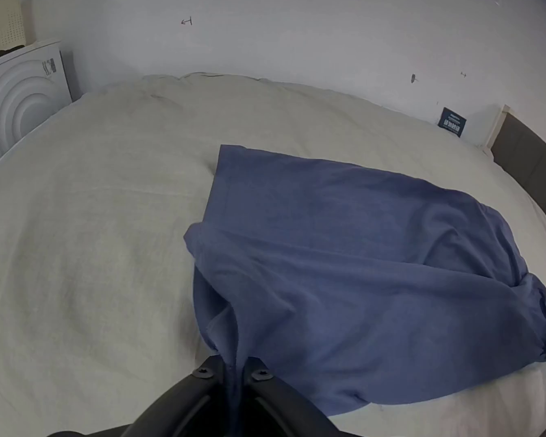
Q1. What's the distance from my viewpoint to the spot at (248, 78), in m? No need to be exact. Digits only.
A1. 0.81

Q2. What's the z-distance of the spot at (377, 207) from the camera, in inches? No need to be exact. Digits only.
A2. 11

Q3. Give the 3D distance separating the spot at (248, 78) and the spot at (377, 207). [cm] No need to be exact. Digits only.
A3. 78

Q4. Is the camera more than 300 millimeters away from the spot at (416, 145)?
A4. Yes

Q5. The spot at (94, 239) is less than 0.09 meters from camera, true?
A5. No

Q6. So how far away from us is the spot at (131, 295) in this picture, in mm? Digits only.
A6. 168

